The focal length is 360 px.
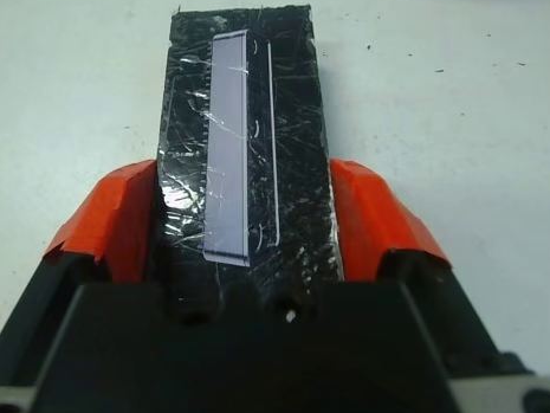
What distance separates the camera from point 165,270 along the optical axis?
10.3 cm

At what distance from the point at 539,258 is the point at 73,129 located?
0.178 metres

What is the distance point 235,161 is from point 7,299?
0.090 metres

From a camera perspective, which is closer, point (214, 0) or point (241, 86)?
point (241, 86)

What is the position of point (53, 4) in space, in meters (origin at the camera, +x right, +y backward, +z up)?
(-0.108, -0.164, 0.099)

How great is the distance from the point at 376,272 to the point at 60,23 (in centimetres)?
17.7

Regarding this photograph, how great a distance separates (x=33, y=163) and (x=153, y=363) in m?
0.119

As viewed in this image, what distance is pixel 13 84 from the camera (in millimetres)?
143

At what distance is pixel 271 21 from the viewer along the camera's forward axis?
0.443ft

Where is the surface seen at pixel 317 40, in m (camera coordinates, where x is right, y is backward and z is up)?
(0.019, -0.163, 0.075)

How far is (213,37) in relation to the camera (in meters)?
0.133

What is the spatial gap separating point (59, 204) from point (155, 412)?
0.356ft

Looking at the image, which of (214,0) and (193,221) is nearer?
(193,221)

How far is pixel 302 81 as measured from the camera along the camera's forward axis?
12.7cm

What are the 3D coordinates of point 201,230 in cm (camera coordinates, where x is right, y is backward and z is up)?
(-2.3, -10.8, -0.7)

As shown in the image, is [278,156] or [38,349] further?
[278,156]

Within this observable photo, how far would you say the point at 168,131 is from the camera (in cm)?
11.9

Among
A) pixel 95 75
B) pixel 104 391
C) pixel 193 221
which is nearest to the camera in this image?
pixel 104 391

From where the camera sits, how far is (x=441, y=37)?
0.169 m

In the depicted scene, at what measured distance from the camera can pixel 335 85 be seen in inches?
6.03

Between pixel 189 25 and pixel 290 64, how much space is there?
0.043 m

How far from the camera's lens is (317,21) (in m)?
0.168

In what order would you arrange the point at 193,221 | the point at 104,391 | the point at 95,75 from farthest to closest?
1. the point at 95,75
2. the point at 193,221
3. the point at 104,391
